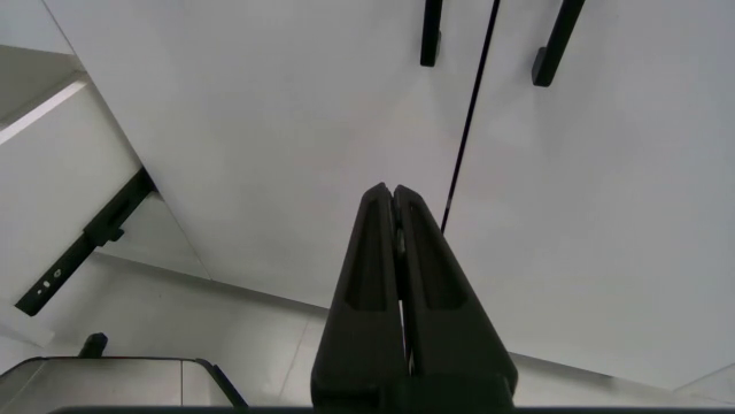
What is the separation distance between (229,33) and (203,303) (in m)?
0.602

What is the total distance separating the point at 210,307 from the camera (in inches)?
29.59

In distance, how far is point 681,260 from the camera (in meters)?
0.380

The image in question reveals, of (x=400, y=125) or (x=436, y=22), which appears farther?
(x=400, y=125)

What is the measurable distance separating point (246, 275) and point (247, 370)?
0.178 metres

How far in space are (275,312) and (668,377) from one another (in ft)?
2.230

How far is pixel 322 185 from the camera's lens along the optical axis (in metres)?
0.431

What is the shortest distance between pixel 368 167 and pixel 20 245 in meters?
0.368

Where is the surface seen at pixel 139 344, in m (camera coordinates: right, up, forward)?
(-0.434, -0.261, 0.709)

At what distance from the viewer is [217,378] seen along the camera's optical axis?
1.544ft

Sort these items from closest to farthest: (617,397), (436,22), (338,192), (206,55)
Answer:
(436,22) < (206,55) < (338,192) < (617,397)

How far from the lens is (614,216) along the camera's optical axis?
36.0 centimetres

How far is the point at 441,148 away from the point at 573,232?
17.5 cm

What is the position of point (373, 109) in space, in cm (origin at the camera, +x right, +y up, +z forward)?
(0.8, 8.9, 33.5)

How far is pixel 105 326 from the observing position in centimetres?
73.1

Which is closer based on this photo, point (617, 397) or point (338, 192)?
point (338, 192)

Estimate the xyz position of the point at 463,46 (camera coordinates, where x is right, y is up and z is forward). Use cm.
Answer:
(7.3, 12.0, 27.3)

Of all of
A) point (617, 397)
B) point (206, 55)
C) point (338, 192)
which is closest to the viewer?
point (206, 55)

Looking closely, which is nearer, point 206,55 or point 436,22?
point 436,22

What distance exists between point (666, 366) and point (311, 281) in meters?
0.557

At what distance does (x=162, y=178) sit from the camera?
1.655 feet

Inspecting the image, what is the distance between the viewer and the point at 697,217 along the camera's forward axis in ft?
1.103

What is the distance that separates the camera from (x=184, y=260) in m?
0.696
